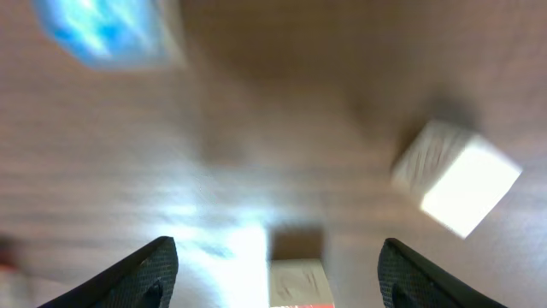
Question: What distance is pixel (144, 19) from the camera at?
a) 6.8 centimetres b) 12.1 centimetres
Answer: b

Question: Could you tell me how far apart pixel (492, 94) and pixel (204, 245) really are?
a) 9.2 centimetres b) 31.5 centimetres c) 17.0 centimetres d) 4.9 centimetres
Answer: c

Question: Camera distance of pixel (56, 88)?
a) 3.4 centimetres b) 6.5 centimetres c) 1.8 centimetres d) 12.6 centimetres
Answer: d

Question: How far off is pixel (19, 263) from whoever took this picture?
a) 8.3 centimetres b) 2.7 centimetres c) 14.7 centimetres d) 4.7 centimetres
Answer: c

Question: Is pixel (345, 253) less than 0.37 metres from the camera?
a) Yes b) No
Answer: a

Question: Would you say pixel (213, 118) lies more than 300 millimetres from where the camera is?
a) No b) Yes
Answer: a

